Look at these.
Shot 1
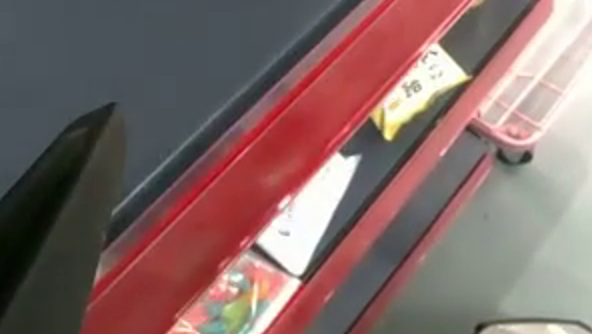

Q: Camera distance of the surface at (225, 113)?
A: I'd say 225 mm.
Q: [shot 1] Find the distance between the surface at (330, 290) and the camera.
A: Around 657 mm.
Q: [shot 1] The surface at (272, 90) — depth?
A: Roughly 232 mm.
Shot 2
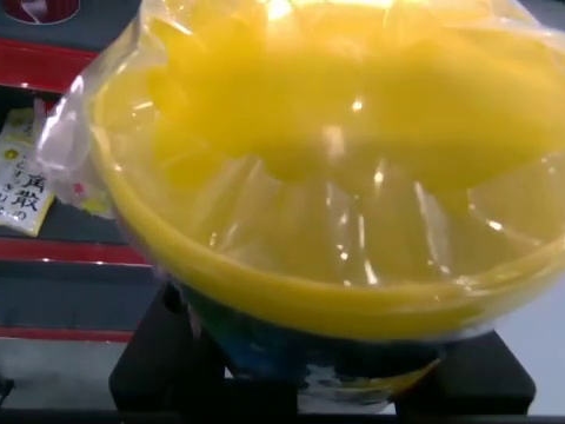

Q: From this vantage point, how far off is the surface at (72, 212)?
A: I'd estimate 684 mm.
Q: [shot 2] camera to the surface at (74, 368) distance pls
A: That's 1020 mm.
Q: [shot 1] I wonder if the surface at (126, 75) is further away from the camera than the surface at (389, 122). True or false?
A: false
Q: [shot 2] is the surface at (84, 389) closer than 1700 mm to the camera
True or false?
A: true
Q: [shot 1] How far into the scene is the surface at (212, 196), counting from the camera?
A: I'd estimate 221 mm.
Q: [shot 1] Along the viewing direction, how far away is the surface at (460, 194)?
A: Roughly 1131 mm from the viewpoint.
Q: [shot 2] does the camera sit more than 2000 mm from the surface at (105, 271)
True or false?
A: false
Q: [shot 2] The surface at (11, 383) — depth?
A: The surface at (11, 383) sits about 972 mm away.
